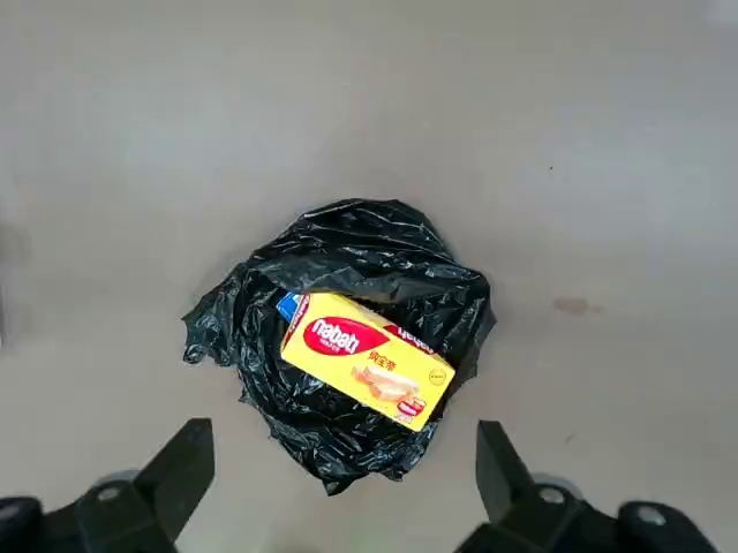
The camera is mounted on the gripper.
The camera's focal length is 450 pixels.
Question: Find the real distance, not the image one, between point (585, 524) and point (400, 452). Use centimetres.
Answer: Approx. 54.1 centimetres.

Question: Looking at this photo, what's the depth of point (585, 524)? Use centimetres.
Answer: Approx. 9.2 centimetres.

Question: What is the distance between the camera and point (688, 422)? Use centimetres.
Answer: Approx. 66.5 centimetres.

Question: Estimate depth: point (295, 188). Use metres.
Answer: Approx. 0.587 metres.

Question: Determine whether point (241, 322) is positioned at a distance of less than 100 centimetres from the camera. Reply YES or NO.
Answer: YES.

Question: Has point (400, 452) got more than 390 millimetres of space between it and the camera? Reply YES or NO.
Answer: YES.

